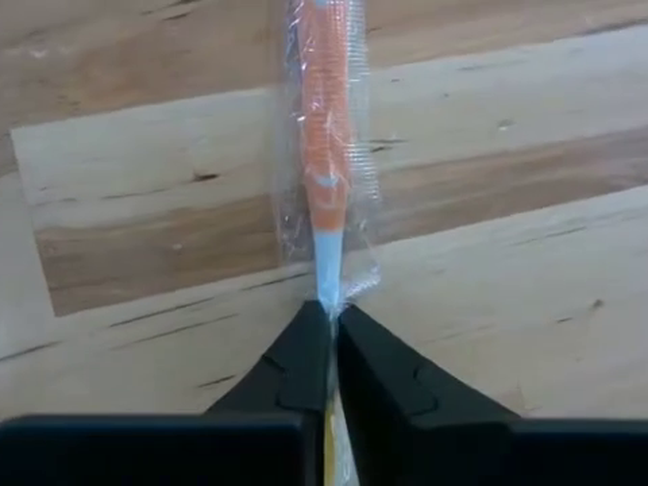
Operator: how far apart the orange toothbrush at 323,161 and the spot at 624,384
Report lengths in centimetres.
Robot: roughly 11.0 cm
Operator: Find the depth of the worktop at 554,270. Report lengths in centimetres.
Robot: roughly 12.6 cm
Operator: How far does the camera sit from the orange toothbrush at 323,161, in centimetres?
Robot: roughly 10.7 cm
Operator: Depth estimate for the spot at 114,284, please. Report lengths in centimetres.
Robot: roughly 9.6 cm
